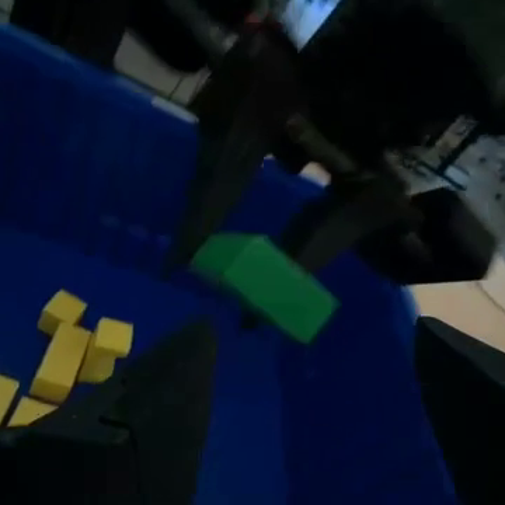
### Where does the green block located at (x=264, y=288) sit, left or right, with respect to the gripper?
Left.

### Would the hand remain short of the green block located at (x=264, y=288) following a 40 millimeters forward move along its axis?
Nope.

